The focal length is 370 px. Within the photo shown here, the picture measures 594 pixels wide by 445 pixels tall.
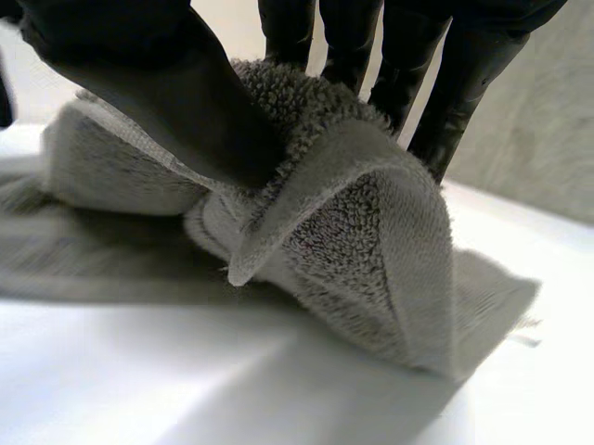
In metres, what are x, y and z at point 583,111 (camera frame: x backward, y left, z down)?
(-0.550, -0.440, -0.164)

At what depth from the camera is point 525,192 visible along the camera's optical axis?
2.029ft

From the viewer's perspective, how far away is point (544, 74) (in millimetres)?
571

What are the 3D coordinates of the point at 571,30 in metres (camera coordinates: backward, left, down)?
(-0.541, -0.414, -0.283)

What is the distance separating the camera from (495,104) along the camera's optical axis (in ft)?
2.047

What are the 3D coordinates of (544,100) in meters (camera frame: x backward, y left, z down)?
(-0.578, -0.400, -0.190)

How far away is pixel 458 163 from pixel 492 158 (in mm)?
57

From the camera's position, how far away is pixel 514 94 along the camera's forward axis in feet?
1.975

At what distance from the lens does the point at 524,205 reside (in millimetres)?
621

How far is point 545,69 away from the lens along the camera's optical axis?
1.870ft

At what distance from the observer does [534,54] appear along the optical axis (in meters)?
0.575

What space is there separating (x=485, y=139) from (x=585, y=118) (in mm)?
139

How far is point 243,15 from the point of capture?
80.0 centimetres

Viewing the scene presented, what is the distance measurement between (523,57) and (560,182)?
211mm

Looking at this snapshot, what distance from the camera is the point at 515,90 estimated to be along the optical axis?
0.600 metres

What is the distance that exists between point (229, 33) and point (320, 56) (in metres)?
0.208
